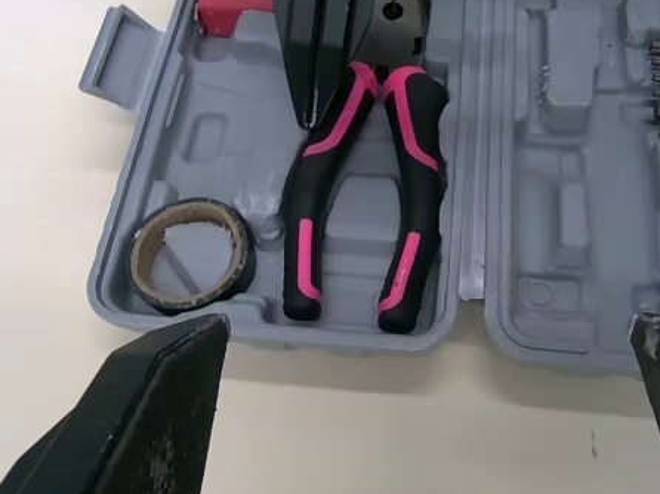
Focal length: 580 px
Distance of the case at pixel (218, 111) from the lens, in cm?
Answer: 23.5 cm.
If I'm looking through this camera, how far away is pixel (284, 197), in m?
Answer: 0.205 m.
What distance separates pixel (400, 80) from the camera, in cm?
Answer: 21.4 cm.
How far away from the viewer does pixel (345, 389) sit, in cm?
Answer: 18.8 cm.
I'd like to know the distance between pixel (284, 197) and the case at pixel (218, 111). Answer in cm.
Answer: 5.5 cm.
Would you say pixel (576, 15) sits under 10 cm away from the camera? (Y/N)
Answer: N.
